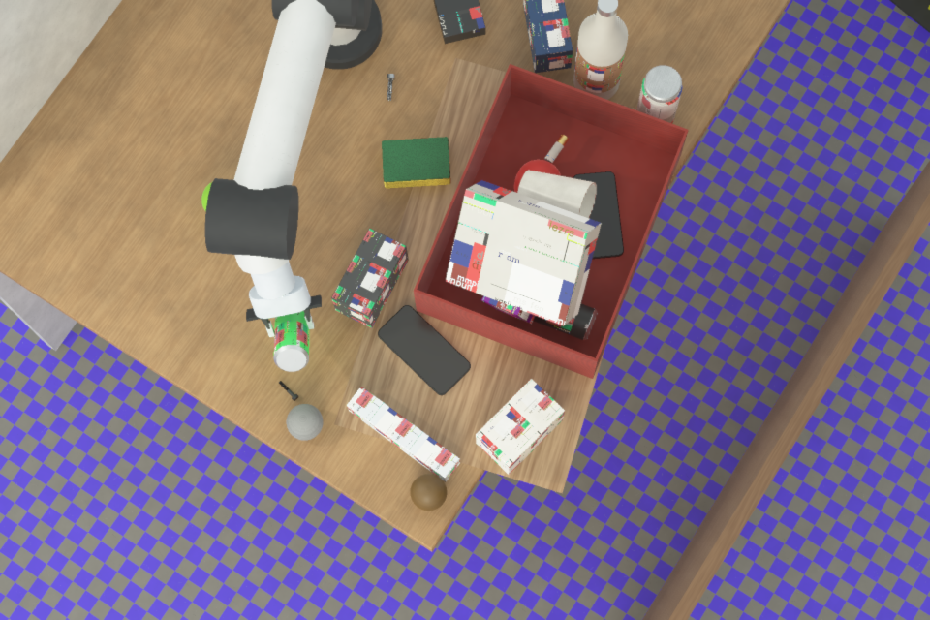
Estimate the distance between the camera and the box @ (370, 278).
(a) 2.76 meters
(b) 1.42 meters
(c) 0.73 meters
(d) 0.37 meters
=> a
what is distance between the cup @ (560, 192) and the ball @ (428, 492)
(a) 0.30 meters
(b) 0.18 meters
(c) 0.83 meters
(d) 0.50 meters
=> d
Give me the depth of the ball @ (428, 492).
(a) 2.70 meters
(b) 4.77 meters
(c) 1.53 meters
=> a
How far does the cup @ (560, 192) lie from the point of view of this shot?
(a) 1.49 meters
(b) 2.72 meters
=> b
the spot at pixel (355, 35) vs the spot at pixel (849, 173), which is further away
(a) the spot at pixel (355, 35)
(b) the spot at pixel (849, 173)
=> b
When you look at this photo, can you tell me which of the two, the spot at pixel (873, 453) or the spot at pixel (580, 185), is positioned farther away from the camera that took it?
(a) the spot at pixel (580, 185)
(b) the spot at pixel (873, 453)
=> b
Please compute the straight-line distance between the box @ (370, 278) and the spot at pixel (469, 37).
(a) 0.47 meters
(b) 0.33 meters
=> a
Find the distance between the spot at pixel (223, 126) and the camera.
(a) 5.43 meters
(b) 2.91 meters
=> b
